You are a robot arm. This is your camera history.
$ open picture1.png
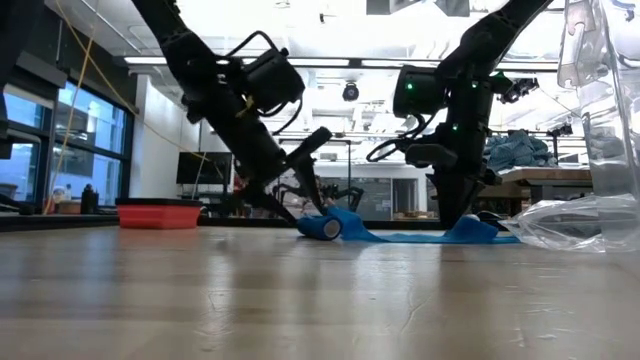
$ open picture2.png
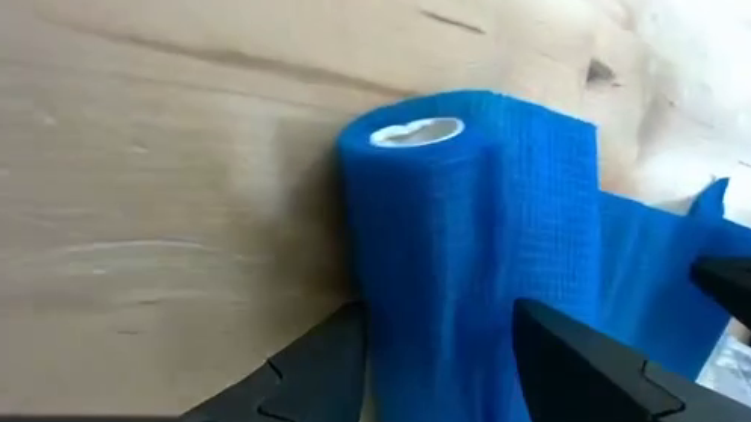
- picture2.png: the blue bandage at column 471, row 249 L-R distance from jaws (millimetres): 6 right
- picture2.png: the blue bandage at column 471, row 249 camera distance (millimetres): 109
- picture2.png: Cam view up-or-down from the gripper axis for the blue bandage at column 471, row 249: up
